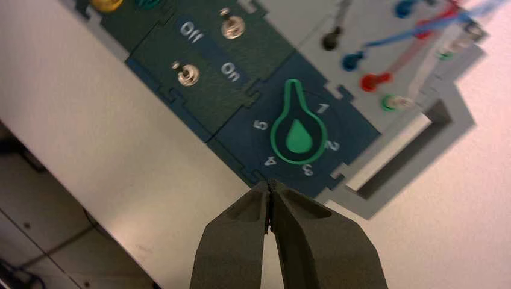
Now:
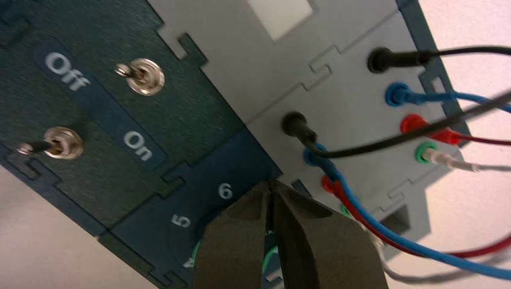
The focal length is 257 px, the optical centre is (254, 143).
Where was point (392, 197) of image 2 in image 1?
[425, 92]
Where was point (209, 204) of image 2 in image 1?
[279, 108]
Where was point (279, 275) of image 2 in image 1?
[340, 173]
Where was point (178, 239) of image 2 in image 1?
[260, 140]
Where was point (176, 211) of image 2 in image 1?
[257, 117]
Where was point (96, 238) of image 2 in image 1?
[205, 143]
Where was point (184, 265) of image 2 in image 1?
[264, 163]
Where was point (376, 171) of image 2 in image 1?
[404, 71]
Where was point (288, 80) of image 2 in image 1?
[321, 14]
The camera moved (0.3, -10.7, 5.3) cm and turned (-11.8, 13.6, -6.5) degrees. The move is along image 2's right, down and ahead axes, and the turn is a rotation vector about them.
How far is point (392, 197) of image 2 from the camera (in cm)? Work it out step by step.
In image 1: (425, 92)
Lens distortion: small
With the camera's turn undone = (425, 92) rotated by (11.8, -13.6, 6.5) degrees = (361, 59)
Disparity in y = 59 - 197 = -138 px
Pixels from centre = 59 - 143 = -84 px
Depth = (focal length × move down - pixels from centre × move ahead) / disparity = (257 × (-10.7) - (-84) × 5.3) / (-138) = (-2749.9 - (-445.2)) / (-138) = -2304.7 / (-138) = 16.7 cm
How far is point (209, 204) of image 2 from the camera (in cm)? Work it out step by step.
In image 1: (279, 108)
Lens distortion: small
With the camera's turn undone = (279, 108) rotated by (11.8, -13.6, 6.5) degrees = (224, 51)
Disparity in y = 51 - 204 = -153 px
Pixels from centre = 51 - 143 = -92 px
Depth = (focal length × move down - pixels from centre × move ahead) / disparity = (257 × (-10.7) - (-92) × 5.3) / (-153) = (-2749.9 - (-487.6)) / (-153) = -2262.3 / (-153) = 14.8 cm
